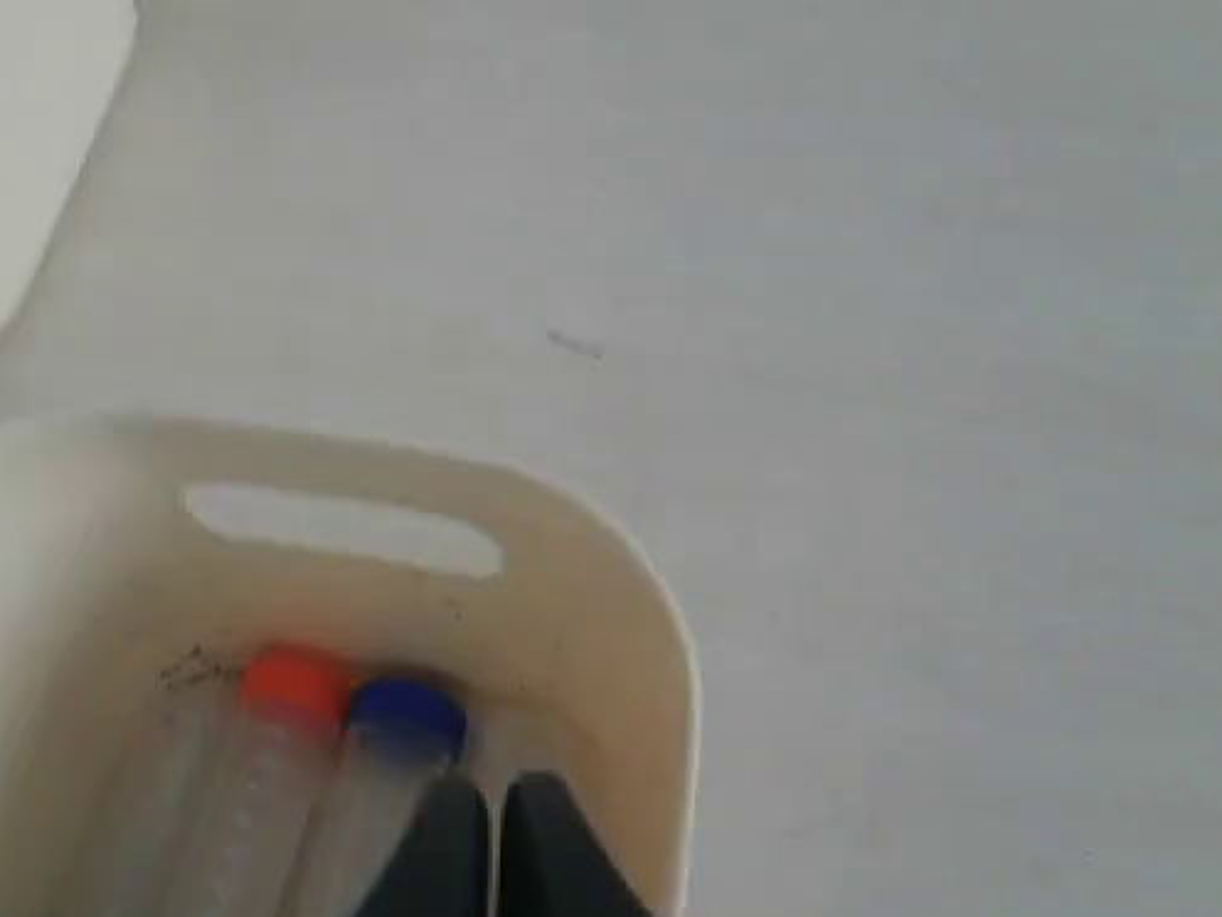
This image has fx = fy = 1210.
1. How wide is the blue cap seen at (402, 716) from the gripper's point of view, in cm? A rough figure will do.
4 cm.
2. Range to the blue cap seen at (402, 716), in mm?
344 mm.
